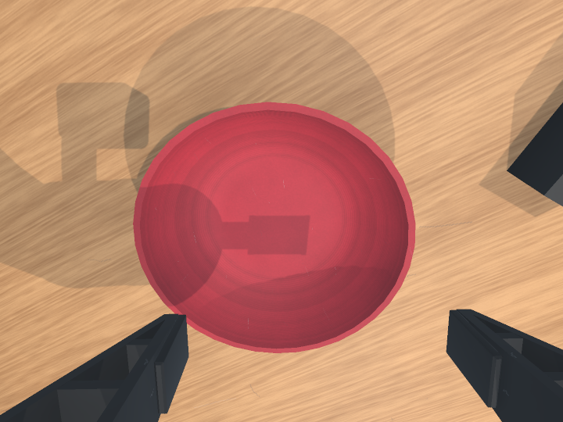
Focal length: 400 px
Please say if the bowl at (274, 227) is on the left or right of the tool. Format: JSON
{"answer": "left"}
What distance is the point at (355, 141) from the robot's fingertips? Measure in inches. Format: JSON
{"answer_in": 3.4}
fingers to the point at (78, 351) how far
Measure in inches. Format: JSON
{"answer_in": 8.2}
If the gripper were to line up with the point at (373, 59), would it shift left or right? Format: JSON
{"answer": "right"}
